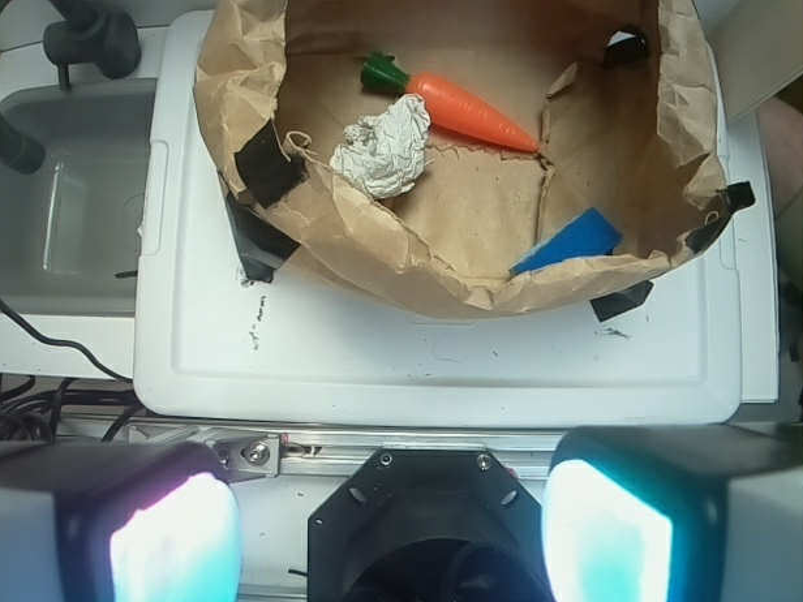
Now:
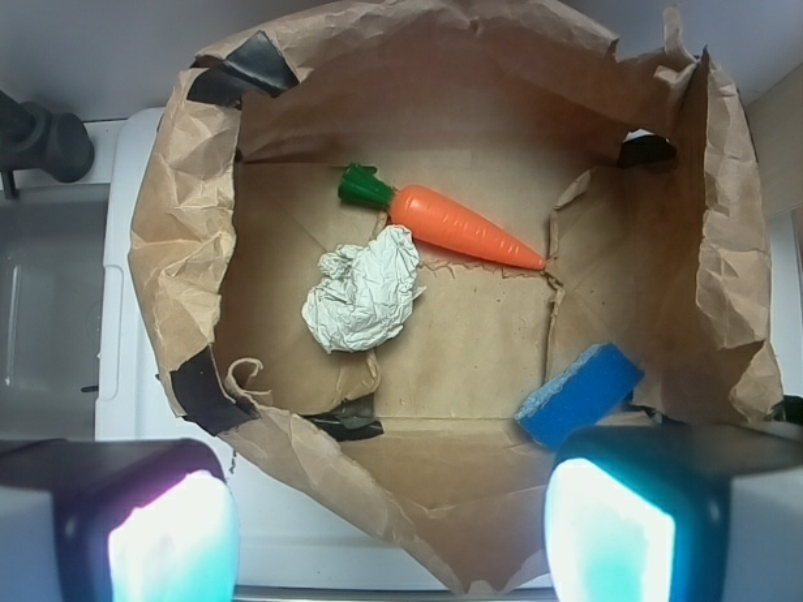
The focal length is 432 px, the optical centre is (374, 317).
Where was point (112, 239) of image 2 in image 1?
[161, 118]
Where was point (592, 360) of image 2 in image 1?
[577, 221]
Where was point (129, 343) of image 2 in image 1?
[171, 207]
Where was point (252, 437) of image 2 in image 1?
[298, 205]
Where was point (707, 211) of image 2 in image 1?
[662, 55]
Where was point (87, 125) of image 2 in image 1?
[137, 29]
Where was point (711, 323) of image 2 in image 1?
[669, 147]
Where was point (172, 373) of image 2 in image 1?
[236, 154]
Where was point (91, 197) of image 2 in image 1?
[139, 90]
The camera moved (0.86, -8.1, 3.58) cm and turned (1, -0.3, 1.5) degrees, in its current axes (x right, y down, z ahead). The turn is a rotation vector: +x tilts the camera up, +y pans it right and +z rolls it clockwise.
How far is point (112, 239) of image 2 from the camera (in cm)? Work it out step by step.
Match in image 1: (161, 118)
Lens distortion: too large to triangulate
Depth ≈ 25.7 cm
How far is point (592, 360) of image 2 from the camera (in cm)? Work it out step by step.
Match in image 1: (577, 221)
Lens distortion: small
With the camera's turn undone = (577, 221) rotated by (-1, 0.3, -1.5) degrees = (577, 223)
Shift in y = 223 - 360 = -137 px
Pixels from centre = 223 - 317 = -94 px
Depth = (focal length · move down - pixels from centre · move ahead) / shift = (432 · (-8.1) - (-94) · 3.58) / (-137) = (-3499.2 - (-336.52)) / (-137) = -3162.68 / (-137) = 23.1 cm
